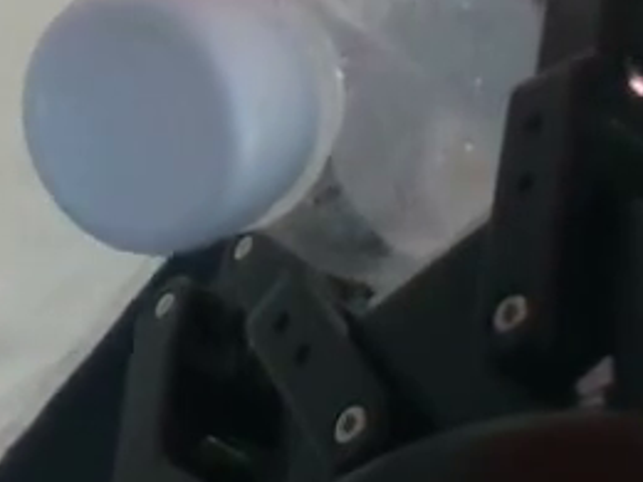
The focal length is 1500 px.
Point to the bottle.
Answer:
(411, 25)

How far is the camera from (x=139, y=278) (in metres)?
0.797

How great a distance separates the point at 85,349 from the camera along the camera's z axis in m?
0.843

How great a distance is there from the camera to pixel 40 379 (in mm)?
841

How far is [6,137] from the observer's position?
22.29 inches

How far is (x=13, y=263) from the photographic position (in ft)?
2.213

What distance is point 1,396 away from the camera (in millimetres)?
824
